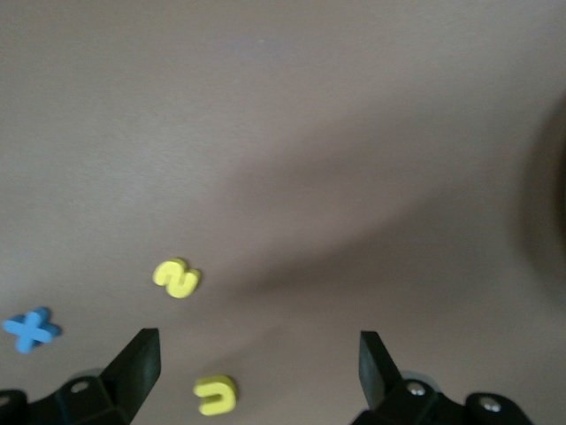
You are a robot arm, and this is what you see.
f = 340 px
Query: Tell me the distance from the viewpoint to the point at (373, 234). (Unit: cm) Reply in plain English.
Result: About 21.5 cm from the camera.
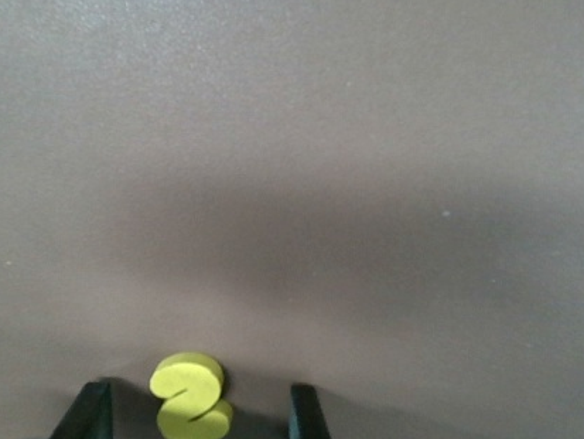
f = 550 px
Query: Tell me the distance from the viewpoint to the point at (187, 98). (Unit: cm) Reply in plain English.
Result: About 14.0 cm from the camera.
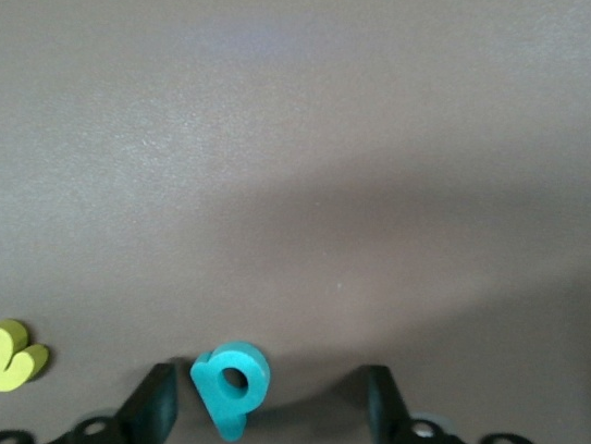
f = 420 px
Query: Tell me the distance from the viewpoint to the point at (359, 16). (Unit: cm) Reply in plain English.
Result: About 13.8 cm from the camera.
